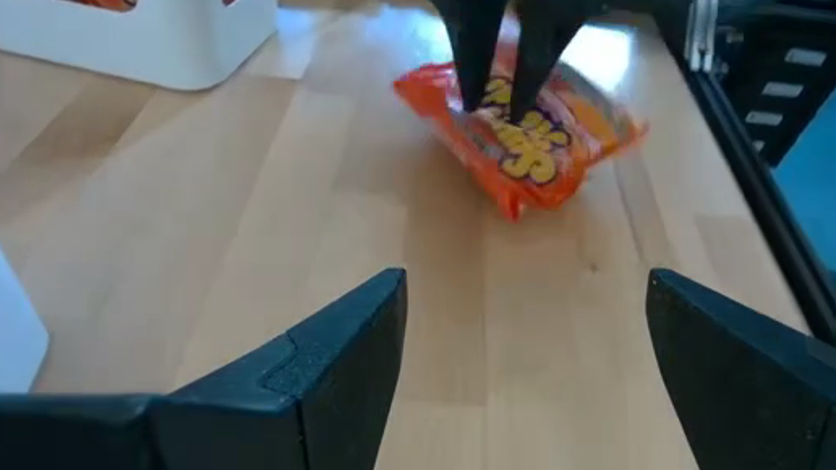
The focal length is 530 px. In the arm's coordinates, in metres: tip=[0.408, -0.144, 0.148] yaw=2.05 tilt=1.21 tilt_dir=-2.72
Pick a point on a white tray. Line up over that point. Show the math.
White tray: pixel (174, 44)
Where the gripper would land: below the image
Error right in the image ≈ -0.199 m
Error up in the image ≈ 0.258 m
Image right, in the arm's axes = (cos(yaw), sin(yaw)) = (cos(2.05), sin(2.05)) = (-0.461, 0.887)
Image up, in the arm's axes = (-sin(yaw), cos(yaw)) = (-0.887, -0.461)
Move = error right × image right + error up × image up = -0.199 × (-0.461, 0.887) + 0.258 × (-0.887, -0.461) = (-0.137, -0.295) m
New position = tip + move = (0.408, -0.144) + (-0.137, -0.295) = (0.271, -0.439) m
Distance to move = √((-0.137)² + (-0.295)²) = 0.325 m
Lined up before moving (within 0.02 m)? 0.325 ≥ 0.02, so no
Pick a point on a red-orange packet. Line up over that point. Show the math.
Red-orange packet: pixel (527, 159)
Where the gripper would land: below the image
Error right in the image ≈ 0.036 m
Error up in the image ≈ 0.177 m
Image right, in the arm's axes = (cos(yaw), sin(yaw)) = (cos(2.05), sin(2.05)) = (-0.461, 0.887)
Image up, in the arm's axes = (-sin(yaw), cos(yaw)) = (-0.887, -0.461)
Move = error right × image right + error up × image up = 0.036 × (-0.461, 0.887) + 0.177 × (-0.887, -0.461) = (-0.174, -0.050) m
New position = tip + move = (0.408, -0.144) + (-0.174, -0.050) = (0.234, -0.194) m
Distance to move = √((-0.174)² + (-0.050)²) = 0.181 m
Lined up before moving (within 0.02 m)? 0.181 ≥ 0.02, so no
